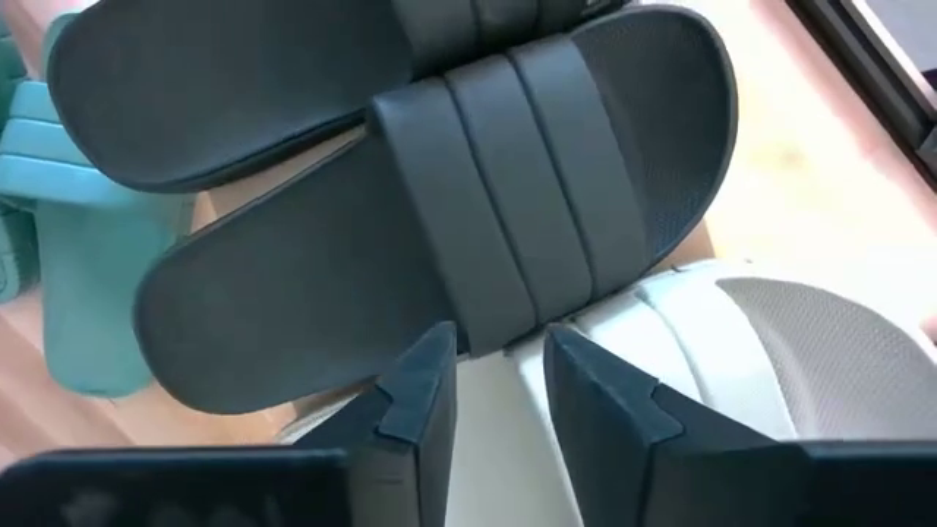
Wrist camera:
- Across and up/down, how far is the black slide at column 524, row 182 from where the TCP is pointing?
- right 1 centimeter, up 2 centimeters
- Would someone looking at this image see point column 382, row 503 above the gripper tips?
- no
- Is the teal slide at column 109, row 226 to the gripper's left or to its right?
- left
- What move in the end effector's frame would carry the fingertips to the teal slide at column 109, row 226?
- left 25 centimeters, then down 3 centimeters, then forward 21 centimeters
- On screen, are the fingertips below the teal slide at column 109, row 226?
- yes
